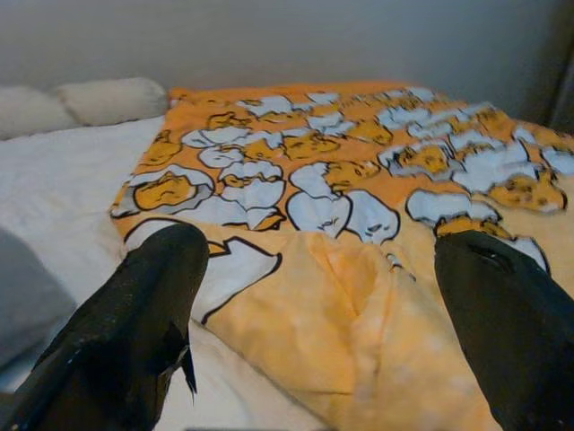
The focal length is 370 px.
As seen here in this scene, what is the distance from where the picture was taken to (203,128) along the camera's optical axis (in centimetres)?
87.8

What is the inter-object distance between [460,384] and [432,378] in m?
0.01

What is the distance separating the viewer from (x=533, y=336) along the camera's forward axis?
0.213 feet

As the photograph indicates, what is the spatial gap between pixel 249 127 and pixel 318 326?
26.53 inches

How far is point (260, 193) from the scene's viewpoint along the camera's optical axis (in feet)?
1.96

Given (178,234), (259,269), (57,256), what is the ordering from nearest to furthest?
1. (178,234)
2. (259,269)
3. (57,256)

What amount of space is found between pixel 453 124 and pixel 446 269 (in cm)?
85.1

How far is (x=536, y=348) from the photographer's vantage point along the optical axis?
0.210 ft

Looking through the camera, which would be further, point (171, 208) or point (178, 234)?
point (171, 208)

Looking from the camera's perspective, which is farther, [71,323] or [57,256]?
[57,256]

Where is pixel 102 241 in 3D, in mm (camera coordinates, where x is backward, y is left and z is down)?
(-510, 263, 34)

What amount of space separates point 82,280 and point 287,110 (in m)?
0.70

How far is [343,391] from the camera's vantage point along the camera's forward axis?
0.775ft

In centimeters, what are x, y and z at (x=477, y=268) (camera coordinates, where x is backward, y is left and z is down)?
(-8.2, -4.2, 1.2)

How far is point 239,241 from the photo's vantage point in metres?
0.45

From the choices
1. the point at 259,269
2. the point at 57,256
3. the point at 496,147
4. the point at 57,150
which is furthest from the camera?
the point at 57,150

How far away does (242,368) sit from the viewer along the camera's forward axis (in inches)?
12.86

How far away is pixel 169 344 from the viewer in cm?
7.5

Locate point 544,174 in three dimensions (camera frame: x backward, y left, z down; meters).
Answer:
(-0.611, -0.425, -0.071)

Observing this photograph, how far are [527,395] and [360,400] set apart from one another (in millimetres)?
169

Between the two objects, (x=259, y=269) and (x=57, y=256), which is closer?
(x=259, y=269)

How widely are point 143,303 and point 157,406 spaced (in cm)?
2.3

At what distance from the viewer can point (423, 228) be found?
1.591 ft
